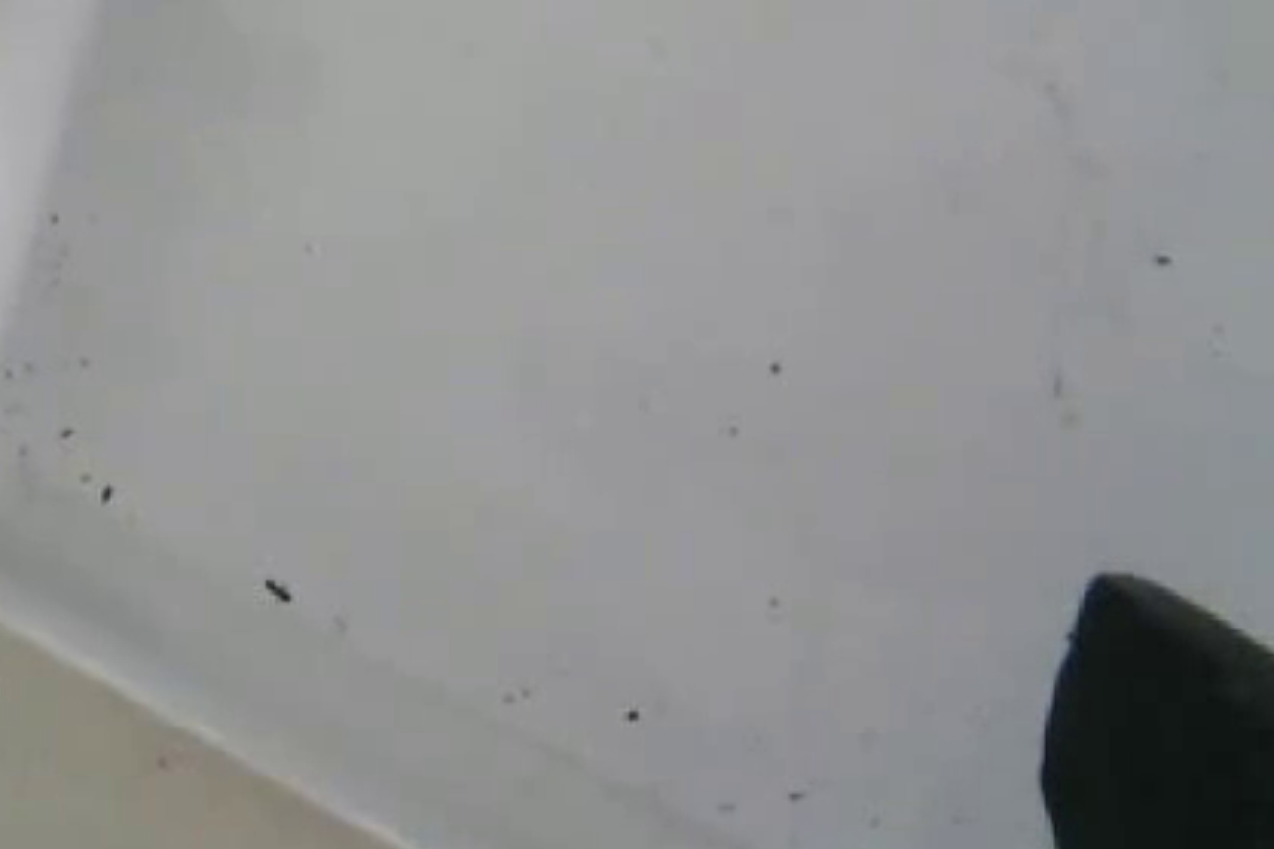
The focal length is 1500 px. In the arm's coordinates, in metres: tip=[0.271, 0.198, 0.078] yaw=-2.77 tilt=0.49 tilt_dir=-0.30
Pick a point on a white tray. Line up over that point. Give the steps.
White tray: pixel (514, 29)
Spot straight below the gripper: (670, 493)
Error right in the image ~ -0.023 m
Error up in the image ~ 0.059 m
Image right, in the arm's axes = (cos(yaw), sin(yaw)) = (cos(-2.77), sin(-2.77)) = (-0.932, -0.363)
Image up, in the arm's axes = (-sin(yaw), cos(yaw)) = (0.363, -0.932)
Move = error right * image right + error up * image up = -0.023 * (-0.932, -0.363) + 0.059 * (0.363, -0.932) = (0.043, -0.047) m
Goal = tip + move = (0.271, 0.198) + (0.043, -0.047) = (0.314, 0.151) m
Distance to move = sqrt(0.043**2 + (-0.047)**2) = 0.064 m
Lined up before moving (within 0.02 m)? 0.064 >= 0.02, so no
